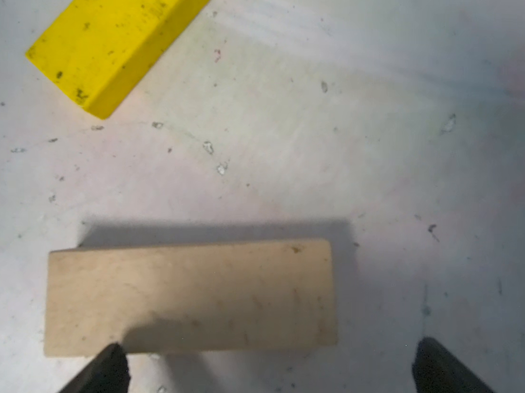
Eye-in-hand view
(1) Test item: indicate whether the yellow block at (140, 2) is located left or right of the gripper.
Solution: left
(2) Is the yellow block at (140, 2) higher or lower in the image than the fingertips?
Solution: higher
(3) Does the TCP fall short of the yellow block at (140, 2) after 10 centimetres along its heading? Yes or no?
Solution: no
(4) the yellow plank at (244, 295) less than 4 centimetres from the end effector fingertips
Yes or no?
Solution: yes
